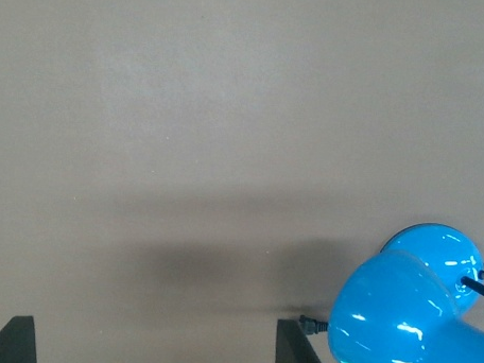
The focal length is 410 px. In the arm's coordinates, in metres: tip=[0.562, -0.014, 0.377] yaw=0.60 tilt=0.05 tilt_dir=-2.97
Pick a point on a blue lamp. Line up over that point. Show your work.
Blue lamp: pixel (398, 330)
Where the gripper would land: (189, 196)
Gap right in the picture ≈ 0.168 m
Gap up in the picture ≈ -0.074 m
Picture right, in the arm's axes = (cos(yaw), sin(yaw)) = (cos(0.60), sin(0.60)) = (0.825, 0.565)
Picture up, in the arm's axes = (-sin(yaw), cos(yaw)) = (-0.565, 0.825)
Move = gap right × picture right + gap up × picture up = 0.168 × (0.825, 0.565) + (-0.074) × (-0.565, 0.825) = (0.180, 0.034) m
New position = tip + move = (0.562, -0.014) + (0.180, 0.034) = (0.742, 0.020) m
Distance to move = √(0.180² + 0.034²) = 0.183 m
Lined up to begin with (within 0.02 m)? 0.183 ≥ 0.02, so no
